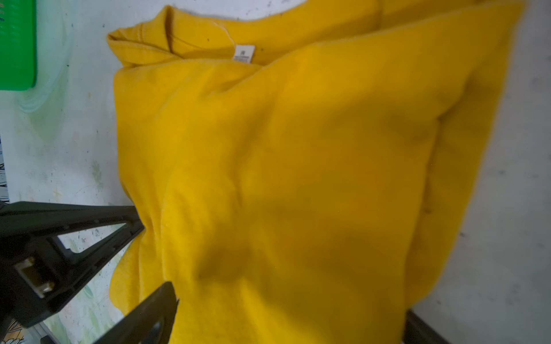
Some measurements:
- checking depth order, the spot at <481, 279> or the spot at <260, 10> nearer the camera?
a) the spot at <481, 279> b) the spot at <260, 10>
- a)
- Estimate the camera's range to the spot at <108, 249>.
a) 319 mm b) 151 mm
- b)
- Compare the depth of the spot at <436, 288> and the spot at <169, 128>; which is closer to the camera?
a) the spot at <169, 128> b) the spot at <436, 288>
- b)
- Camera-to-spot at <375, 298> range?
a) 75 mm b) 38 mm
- a)
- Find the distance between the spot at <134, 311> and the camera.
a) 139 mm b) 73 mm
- b)
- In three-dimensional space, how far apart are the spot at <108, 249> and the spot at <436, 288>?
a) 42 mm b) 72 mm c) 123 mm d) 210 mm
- d)
